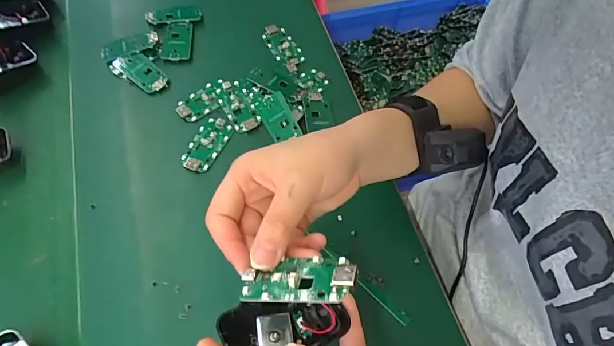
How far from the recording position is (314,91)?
0.43 metres

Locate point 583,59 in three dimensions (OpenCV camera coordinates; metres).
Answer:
(0.154, -0.063, 0.216)

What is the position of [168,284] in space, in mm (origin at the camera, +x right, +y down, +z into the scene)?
(-117, 94, 329)

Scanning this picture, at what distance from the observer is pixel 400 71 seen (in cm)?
88.1

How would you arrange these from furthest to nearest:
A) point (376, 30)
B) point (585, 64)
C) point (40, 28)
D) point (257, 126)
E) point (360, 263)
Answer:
1. point (376, 30)
2. point (40, 28)
3. point (257, 126)
4. point (360, 263)
5. point (585, 64)

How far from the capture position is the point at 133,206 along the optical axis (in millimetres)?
354

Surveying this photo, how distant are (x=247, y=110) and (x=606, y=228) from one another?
0.32 m

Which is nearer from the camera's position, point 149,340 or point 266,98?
point 149,340

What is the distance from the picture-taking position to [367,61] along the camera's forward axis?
2.937 feet

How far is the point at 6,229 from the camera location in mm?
355

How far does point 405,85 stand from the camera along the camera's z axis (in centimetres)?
84.1

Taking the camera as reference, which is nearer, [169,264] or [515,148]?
[515,148]

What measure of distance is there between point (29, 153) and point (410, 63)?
748 mm

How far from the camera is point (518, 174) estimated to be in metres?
0.27

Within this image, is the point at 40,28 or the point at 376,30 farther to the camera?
the point at 376,30

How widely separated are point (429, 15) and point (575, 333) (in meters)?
0.82

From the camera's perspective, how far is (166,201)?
35.7 centimetres

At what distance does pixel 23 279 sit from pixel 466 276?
0.39 meters

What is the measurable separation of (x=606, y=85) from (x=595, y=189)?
2.21 inches

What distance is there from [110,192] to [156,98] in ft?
0.37

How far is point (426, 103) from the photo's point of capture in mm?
338

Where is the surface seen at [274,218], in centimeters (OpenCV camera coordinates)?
(-1.9, 2.7, 22.8)

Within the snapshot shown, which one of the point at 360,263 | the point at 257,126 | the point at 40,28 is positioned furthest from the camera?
the point at 40,28
